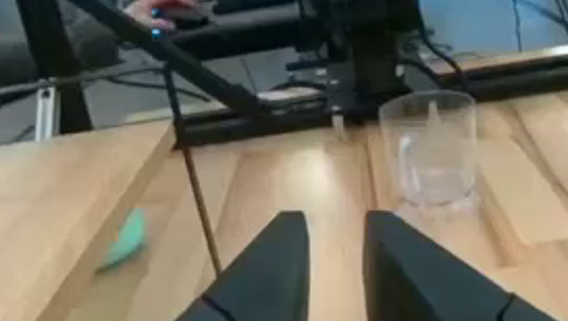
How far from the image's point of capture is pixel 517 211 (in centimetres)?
51.4

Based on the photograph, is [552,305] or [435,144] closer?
[552,305]

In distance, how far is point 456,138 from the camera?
1.763 ft

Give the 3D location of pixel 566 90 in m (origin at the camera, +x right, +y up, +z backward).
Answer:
(0.311, 0.077, -0.742)

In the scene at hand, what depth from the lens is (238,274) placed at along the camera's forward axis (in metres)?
0.08

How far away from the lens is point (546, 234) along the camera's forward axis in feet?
1.56

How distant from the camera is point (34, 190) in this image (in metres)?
0.31

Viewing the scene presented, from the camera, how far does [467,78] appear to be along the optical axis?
0.80m

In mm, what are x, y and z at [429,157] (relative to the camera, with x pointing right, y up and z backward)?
(115, 3, -539)

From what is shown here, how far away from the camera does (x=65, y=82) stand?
0.75m

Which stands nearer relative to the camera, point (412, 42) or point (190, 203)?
point (190, 203)

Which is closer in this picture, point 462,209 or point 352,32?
point 462,209

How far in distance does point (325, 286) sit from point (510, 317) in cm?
39.8

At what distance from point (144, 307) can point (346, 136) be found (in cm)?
32.6

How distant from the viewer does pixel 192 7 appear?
4.084 feet

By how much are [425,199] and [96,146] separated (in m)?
0.29

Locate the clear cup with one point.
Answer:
[429,149]

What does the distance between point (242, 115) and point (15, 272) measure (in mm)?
558
